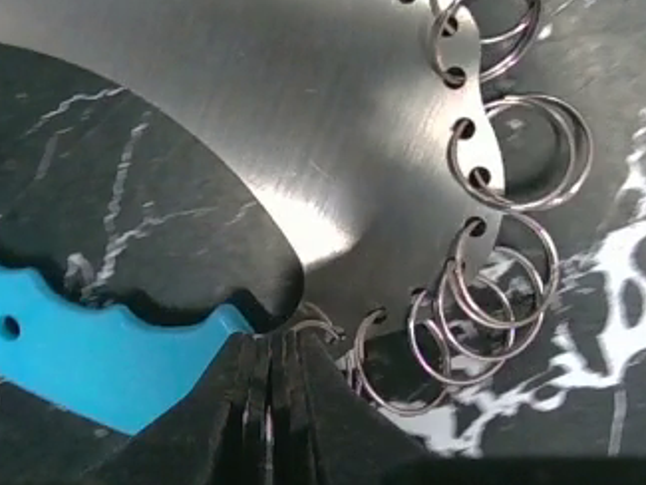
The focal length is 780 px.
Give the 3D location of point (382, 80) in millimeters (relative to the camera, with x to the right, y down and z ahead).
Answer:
(11, -32, 153)

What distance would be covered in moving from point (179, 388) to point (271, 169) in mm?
52

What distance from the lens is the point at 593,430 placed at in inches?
6.52

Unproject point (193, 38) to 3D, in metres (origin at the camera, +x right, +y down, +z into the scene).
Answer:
(-0.026, -0.041, 0.158)

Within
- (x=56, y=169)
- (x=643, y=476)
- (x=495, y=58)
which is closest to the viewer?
(x=643, y=476)

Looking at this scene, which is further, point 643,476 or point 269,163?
point 269,163

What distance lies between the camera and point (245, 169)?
16.3 centimetres

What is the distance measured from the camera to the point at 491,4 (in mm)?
149

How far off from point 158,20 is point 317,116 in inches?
1.50

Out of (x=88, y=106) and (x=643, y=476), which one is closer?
(x=643, y=476)

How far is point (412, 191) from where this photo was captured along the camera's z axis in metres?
0.157

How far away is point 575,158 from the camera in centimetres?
15.3

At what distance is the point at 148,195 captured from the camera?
16.9 cm

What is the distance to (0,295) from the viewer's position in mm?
175

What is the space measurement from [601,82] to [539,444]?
76 mm

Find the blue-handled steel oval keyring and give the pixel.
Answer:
[152,22]

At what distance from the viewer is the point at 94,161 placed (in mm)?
170
